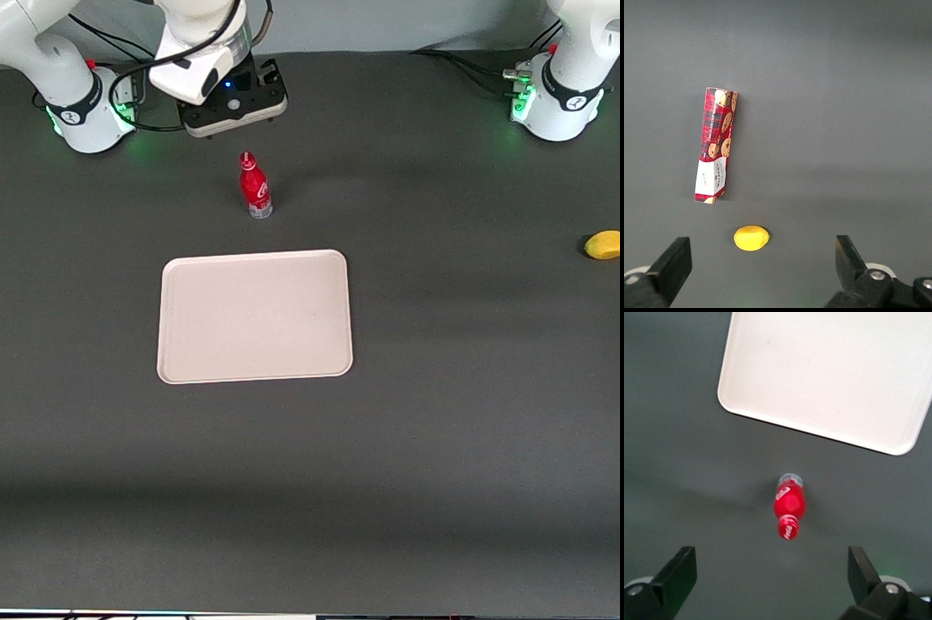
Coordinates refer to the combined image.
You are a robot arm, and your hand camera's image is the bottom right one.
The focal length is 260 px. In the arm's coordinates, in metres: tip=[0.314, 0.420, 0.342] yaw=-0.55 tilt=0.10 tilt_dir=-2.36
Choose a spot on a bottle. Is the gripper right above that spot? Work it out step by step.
Bottle: pixel (789, 505)
Spot straight below the gripper: (785, 448)
Error right in the picture ≈ 0.010 m
Error up in the picture ≈ -0.063 m
Picture right, in the arm's axes = (cos(yaw), sin(yaw)) = (cos(-0.55), sin(-0.55)) = (0.853, -0.523)
Picture up, in the arm's axes = (-sin(yaw), cos(yaw)) = (0.523, 0.853)
Move = error right × picture right + error up × picture up = 0.010 × (0.853, -0.523) + (-0.063) × (0.523, 0.853) = (-0.024, -0.059) m
Target = tip + move = (0.314, 0.420) + (-0.024, -0.059) = (0.290, 0.361) m
Length of the move = √((-0.024)² + (-0.059)²) = 0.064 m
Lined up (within 0.02 m)? 0.064 ≥ 0.02, so no
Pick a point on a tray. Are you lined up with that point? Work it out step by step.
Tray: pixel (836, 371)
Spot straight below the gripper: (785, 448)
Error right in the picture ≈ 0.097 m
Error up in the picture ≈ 0.140 m
Picture right, in the arm's axes = (cos(yaw), sin(yaw)) = (cos(-0.55), sin(-0.55)) = (0.853, -0.523)
Picture up, in the arm's axes = (-sin(yaw), cos(yaw)) = (0.523, 0.853)
Move = error right × picture right + error up × picture up = 0.097 × (0.853, -0.523) + 0.140 × (0.523, 0.853) = (0.156, 0.069) m
Target = tip + move = (0.314, 0.420) + (0.156, 0.069) = (0.470, 0.489) m
Length of the move = √(0.156² + 0.069²) = 0.171 m
Lined up (within 0.02 m)? 0.171 ≥ 0.02, so no
